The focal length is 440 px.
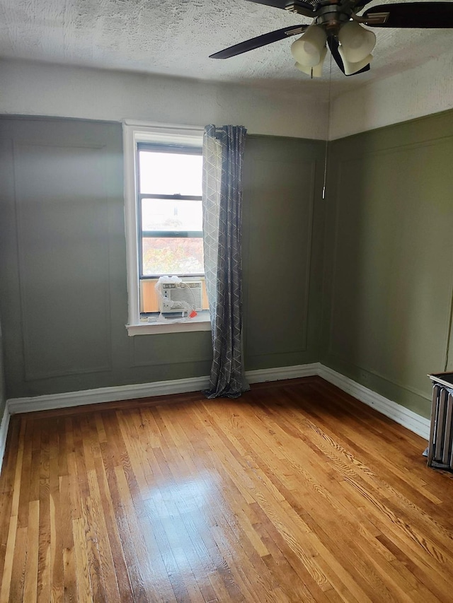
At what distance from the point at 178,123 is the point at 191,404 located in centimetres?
235

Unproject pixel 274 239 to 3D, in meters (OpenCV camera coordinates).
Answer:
(0.45, -0.58, 4.14)

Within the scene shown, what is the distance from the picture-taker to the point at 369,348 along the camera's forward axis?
12.6 feet

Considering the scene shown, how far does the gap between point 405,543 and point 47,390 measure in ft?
9.10

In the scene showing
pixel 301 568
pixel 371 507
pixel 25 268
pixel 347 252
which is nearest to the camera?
pixel 301 568

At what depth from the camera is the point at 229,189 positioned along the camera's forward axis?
3.76 meters

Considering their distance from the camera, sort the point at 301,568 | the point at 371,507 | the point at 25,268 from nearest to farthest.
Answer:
the point at 301,568
the point at 371,507
the point at 25,268

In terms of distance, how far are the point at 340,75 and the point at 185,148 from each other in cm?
138

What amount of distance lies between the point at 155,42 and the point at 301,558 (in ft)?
10.1

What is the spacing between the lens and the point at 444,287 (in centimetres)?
308

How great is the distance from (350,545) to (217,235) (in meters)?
2.50

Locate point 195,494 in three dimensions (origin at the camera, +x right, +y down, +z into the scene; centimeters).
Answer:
(-18, 111, 256)

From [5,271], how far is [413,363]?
318 cm

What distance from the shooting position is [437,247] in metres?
3.13

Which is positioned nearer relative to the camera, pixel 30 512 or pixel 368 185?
pixel 30 512

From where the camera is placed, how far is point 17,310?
135 inches

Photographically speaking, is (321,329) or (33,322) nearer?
(33,322)

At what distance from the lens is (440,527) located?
2299mm

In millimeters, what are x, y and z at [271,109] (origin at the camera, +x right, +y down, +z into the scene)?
(399, -1708, 3936)

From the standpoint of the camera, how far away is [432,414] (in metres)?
2.77

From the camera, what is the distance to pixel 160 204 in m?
3.87

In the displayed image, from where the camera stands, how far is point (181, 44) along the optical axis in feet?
9.38

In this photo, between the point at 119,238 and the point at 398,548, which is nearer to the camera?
the point at 398,548
